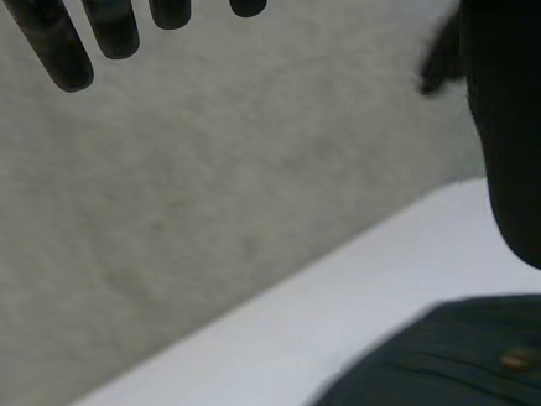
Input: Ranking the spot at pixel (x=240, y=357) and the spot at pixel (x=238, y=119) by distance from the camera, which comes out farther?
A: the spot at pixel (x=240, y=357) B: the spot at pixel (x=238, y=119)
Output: B: the spot at pixel (x=238, y=119)
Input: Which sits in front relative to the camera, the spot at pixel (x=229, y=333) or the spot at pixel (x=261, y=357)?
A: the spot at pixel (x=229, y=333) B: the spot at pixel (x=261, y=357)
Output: B: the spot at pixel (x=261, y=357)
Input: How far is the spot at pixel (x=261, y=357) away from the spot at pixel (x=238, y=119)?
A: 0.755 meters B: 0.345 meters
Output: B: 0.345 meters
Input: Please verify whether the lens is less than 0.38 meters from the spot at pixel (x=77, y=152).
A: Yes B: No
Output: B: No
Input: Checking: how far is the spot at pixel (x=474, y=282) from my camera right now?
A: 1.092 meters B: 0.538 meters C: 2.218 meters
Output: B: 0.538 meters
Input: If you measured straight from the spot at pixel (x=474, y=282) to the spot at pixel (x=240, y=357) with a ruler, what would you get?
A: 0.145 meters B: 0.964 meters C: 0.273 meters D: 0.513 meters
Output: C: 0.273 meters
